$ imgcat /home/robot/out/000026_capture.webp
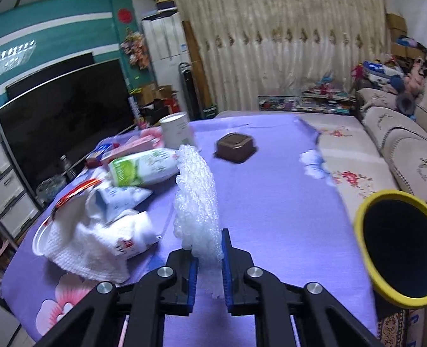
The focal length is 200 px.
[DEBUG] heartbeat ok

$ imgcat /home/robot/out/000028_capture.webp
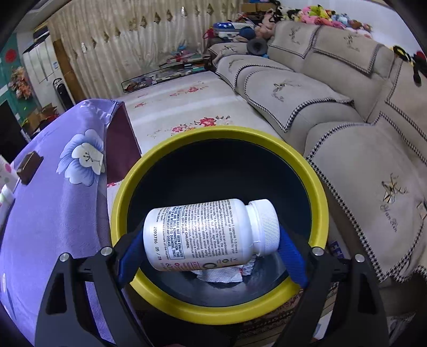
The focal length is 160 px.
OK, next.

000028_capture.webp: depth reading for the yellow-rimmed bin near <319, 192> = 0.143 m
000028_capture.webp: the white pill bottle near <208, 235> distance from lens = 0.089 m
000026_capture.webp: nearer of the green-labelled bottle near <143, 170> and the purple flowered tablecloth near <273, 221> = the purple flowered tablecloth
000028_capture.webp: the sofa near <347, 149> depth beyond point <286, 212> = 0.256 m
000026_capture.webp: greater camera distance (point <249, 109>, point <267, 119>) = point <249, 109>
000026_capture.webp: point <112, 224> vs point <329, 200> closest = point <112, 224>
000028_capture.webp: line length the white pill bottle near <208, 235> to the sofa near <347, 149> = 0.631 m
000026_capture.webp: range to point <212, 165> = 0.352 m
